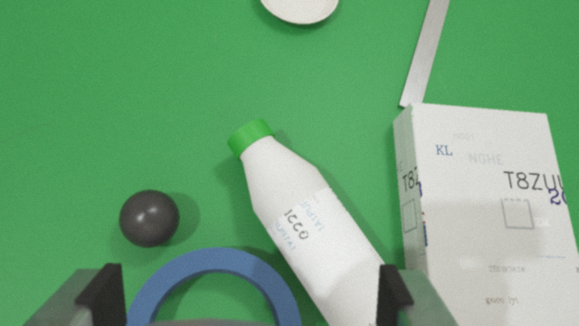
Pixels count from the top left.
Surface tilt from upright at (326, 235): 84 degrees
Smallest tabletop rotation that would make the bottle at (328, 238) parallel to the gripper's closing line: 55 degrees
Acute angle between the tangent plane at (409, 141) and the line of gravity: 0 degrees
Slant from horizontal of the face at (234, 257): 0 degrees
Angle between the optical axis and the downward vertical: 22 degrees
